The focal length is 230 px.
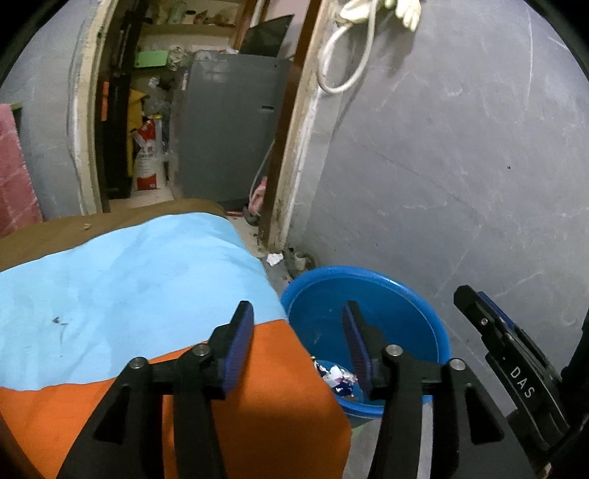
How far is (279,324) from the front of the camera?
0.14 m

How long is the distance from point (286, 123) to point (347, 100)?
23.6 cm

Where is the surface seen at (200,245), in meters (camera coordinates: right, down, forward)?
(-0.081, -0.002, 0.179)

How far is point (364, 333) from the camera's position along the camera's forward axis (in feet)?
0.30

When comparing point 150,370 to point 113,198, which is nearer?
point 150,370

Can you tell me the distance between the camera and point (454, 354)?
48.0cm

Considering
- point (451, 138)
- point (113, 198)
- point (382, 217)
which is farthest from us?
point (113, 198)

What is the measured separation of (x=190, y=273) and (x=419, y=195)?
585mm

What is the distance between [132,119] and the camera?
3.162ft

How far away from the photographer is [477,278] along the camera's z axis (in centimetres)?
42.3

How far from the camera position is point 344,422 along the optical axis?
108 millimetres

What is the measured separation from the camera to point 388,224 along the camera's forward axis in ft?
2.11

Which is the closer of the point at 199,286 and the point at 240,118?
the point at 199,286

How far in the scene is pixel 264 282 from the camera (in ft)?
0.56

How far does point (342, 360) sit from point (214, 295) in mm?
437

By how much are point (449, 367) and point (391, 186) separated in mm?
631

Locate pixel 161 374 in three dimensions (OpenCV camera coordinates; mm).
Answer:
(-51, 48, 65)
